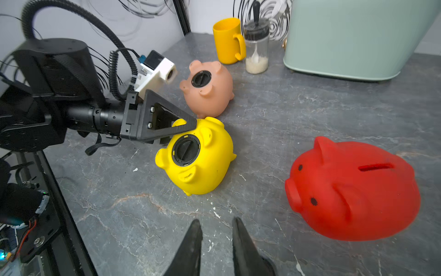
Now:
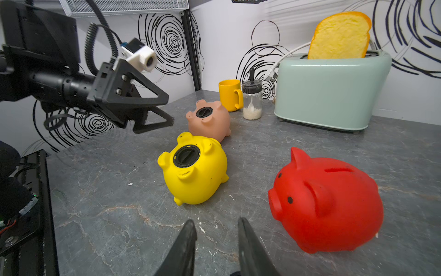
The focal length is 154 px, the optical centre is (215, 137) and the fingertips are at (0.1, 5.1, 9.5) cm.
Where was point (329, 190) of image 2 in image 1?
[364, 197]
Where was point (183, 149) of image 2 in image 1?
[181, 142]
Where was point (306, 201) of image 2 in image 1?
[335, 208]
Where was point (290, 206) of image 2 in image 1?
[313, 207]
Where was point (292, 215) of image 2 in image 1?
[315, 215]
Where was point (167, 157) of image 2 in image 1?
[165, 155]
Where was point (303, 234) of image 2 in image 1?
[327, 233]
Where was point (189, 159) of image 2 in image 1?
[189, 152]
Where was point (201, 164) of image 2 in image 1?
[203, 160]
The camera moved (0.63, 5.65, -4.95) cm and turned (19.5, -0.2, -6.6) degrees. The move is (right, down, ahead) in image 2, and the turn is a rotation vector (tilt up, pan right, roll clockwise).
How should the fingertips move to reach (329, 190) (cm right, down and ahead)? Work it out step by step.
In image 1: (364, 197)
Lens distortion: small
With the camera's turn undone = (364, 197) rotated by (-19.5, 0.2, 6.6) degrees = (390, 294)
Disparity in y = 294 - 190 = 104 px
Pixels from centre = 294 - 137 = 157 px
Depth = (focal length * move down - pixels from centre * move ahead) / disparity = (154 * 5.65 - 157 * (-4.95)) / 104 = (870.1 - (-777.15)) / 104 = 1647.25 / 104 = 15.8 cm
Right of the camera ≈ 11.6 cm
Down from the camera ≈ 5.1 cm
Offset = (right, down, depth) - fingertips = (11.6, 5.1, 15.8) - (0.1, 5.1, 9.5) = (11.5, 0.0, 6.3) cm
Would closing now pinch that exact spot? no
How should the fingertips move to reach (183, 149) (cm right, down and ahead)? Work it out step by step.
In image 1: (181, 142)
Lens distortion: small
With the camera's turn undone = (181, 142) rotated by (-19.5, 0.2, 6.6) degrees = (176, 193)
Disparity in y = 193 - 149 = 44 px
Pixels from centre = 193 - 137 = 56 px
Depth = (focal length * move down - pixels from centre * move ahead) / disparity = (154 * 5.65 - 56 * (-4.95)) / 44 = (870.1 - (-277.2)) / 44 = 1147.3 / 44 = 26.1 cm
Right of the camera = (x - centre x) * depth / focal length = (183 - 215) * 26.1 / 154 = -5.4 cm
Down from the camera = (y - centre y) * depth / focal length = (149 - 137) * 26.1 / 154 = 2.0 cm
Offset = (right, down, depth) - fingertips = (-5.4, 2.0, 26.1) - (0.1, 5.1, 9.5) = (-5.5, -3.1, 16.6) cm
Would closing now pinch that exact spot? no
